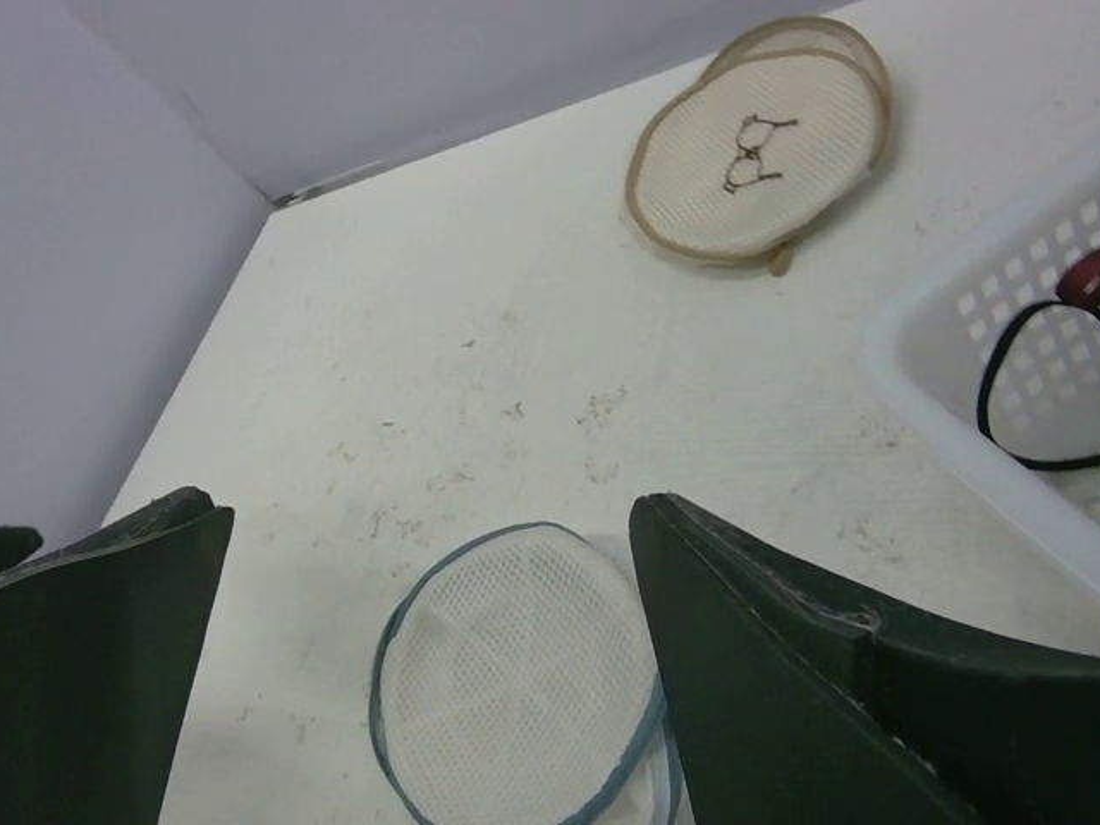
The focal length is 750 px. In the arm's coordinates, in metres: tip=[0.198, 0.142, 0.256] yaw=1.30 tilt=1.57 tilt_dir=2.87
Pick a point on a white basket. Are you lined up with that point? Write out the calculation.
White basket: at (1059, 408)
Going straight down, the gripper lands at: (790, 778)
Offset right in the image ≈ 0.148 m
Offset up in the image ≈ 0.111 m
Image right, in the arm's axes = (cos(yaw), sin(yaw)) = (cos(1.30), sin(1.30)) = (0.267, 0.964)
Image up, in the arm's axes = (-sin(yaw), cos(yaw)) = (-0.964, 0.267)
Move = offset right · image right + offset up · image up = 0.148 · (0.267, 0.964) + 0.111 · (-0.964, 0.267) = (-0.067, 0.172) m
Target = tip + move = (0.198, 0.142) + (-0.067, 0.172) = (0.131, 0.314) m
Distance to move = √((-0.067)² + 0.172²) = 0.185 m
Lined up (within 0.02 m)? 0.185 ≥ 0.02, so no
